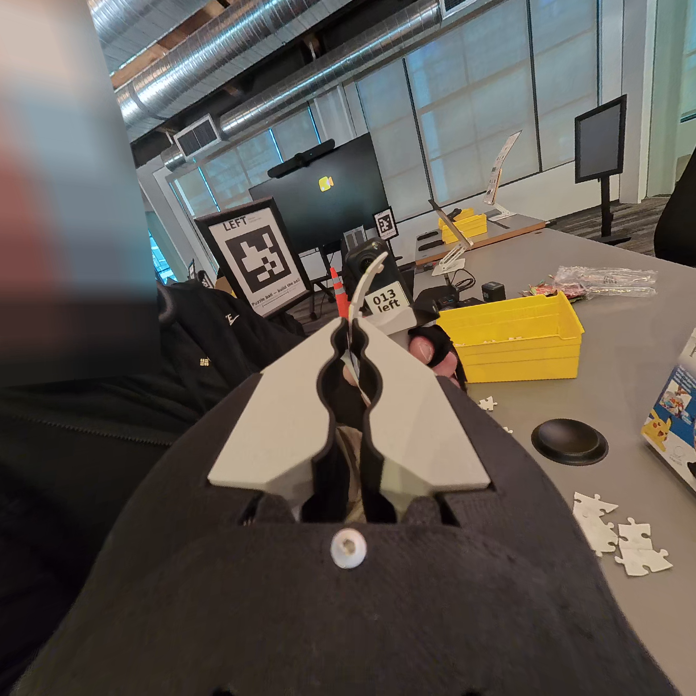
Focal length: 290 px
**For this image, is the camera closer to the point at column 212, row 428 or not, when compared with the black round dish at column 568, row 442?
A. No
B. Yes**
B

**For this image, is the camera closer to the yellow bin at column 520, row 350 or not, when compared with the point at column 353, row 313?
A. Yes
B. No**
B

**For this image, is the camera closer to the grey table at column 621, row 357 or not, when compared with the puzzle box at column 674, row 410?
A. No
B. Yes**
A

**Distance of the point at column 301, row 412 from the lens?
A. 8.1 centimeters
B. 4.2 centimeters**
A

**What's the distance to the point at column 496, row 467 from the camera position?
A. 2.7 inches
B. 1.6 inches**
A

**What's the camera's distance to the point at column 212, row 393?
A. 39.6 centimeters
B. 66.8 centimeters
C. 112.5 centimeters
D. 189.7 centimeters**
A

